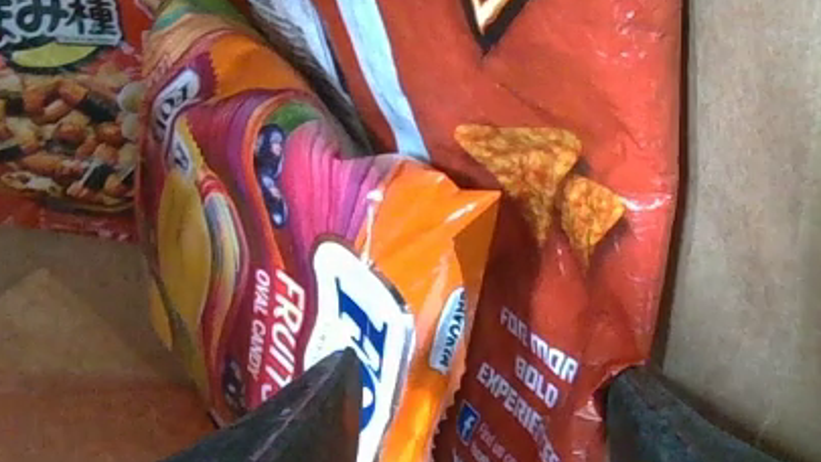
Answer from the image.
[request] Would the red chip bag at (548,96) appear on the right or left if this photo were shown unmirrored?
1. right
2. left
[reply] 1. right
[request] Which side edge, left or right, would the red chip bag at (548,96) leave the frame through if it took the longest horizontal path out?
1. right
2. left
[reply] 2. left
